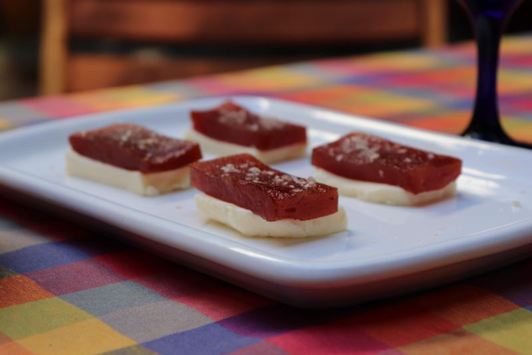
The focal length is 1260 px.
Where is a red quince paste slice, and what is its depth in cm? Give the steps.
Pixel: (386, 163)
Edges: (313, 151), (459, 174)
Size in pixels = sqrt((459 - 313)^2 + (174 - 151)^2) = 148 px
Actual size ≈ 6.0 cm
Distance from the camera = focal length * actual size / size in pixels = 1260 * 6.0 / 148 = 51.1 cm
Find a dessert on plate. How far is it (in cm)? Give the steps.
Pixel: (265, 199)
Edges: (190, 179), (346, 220)
Size in pixels = sqrt((346 - 190)^2 + (220 - 179)^2) = 161 px
Actual size ≈ 5.8 cm
Distance from the camera = focal length * actual size / size in pixels = 1260 * 5.8 / 161 = 45.4 cm
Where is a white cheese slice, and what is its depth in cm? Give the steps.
Pixel: (265, 226)
Edges: (198, 208), (344, 230)
Size in pixels = sqrt((344 - 198)^2 + (230 - 208)^2) = 148 px
Actual size ≈ 5.3 cm
Distance from the camera = focal length * actual size / size in pixels = 1260 * 5.3 / 148 = 45.1 cm
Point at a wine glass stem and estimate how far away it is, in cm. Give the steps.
Pixel: (487, 79)
Edges: (487, 139), (488, 14)
Size in pixels = sqrt((488 - 487)^2 + (139 - 14)^2) = 125 px
Actual size ≈ 5.8 cm
Distance from the camera = focal length * actual size / size in pixels = 1260 * 5.8 / 125 = 58.5 cm
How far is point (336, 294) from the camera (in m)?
0.405
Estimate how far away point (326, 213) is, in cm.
45.4
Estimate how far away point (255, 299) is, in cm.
42.6
